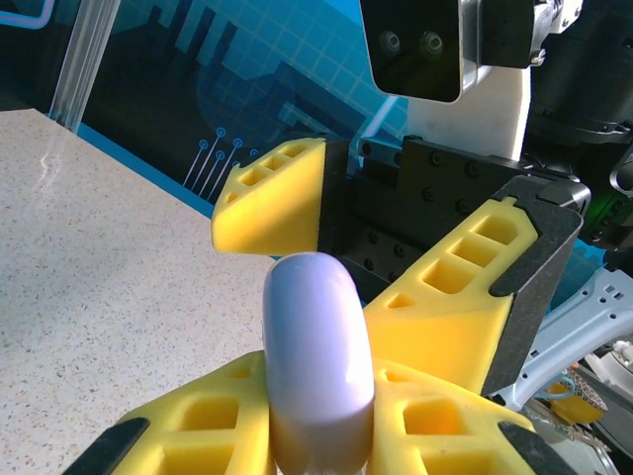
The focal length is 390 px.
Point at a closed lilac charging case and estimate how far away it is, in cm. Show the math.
Location: (316, 356)
Endpoints: (266, 368), (371, 360)
Size in the image = sqrt((371 - 266)^2 + (368 - 360)^2) = 105 px
Actual size: about 1.9 cm
Depth = focal length * actual size / size in the image = 390 * 1.9 / 105 = 7.1 cm
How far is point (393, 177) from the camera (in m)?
0.181
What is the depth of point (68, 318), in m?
0.395
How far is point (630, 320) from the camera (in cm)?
39.6
